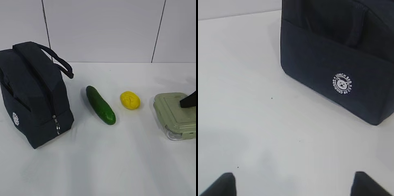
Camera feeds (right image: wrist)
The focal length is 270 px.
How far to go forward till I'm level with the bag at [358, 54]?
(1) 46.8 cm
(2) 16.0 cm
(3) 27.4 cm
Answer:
3
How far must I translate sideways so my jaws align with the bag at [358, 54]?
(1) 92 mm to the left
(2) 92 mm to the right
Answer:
2
